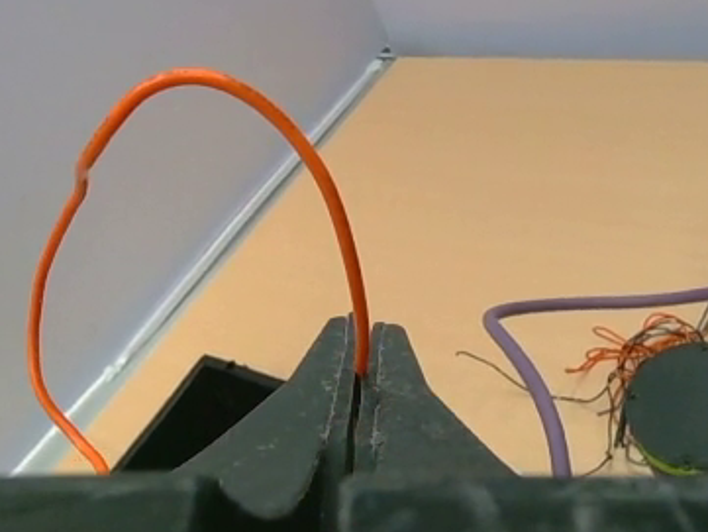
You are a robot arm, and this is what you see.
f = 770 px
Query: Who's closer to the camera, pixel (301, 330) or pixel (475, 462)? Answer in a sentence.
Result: Between pixel (301, 330) and pixel (475, 462), the one that comes first in depth is pixel (475, 462).
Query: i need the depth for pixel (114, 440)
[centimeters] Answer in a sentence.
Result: The distance from the camera to pixel (114, 440) is 70.3cm.
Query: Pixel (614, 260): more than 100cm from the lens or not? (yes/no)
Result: No
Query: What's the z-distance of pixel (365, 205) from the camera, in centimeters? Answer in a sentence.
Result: Pixel (365, 205) has a depth from the camera of 80.5cm.
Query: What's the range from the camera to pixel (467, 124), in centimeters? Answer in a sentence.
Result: The distance from the camera to pixel (467, 124) comes out to 83.5cm.
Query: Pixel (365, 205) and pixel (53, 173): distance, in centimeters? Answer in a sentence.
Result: The vector from pixel (365, 205) to pixel (53, 173) has a length of 30.1cm.
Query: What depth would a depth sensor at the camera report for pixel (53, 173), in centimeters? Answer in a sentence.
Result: Relative to the camera, pixel (53, 173) sits at a depth of 70.1cm.
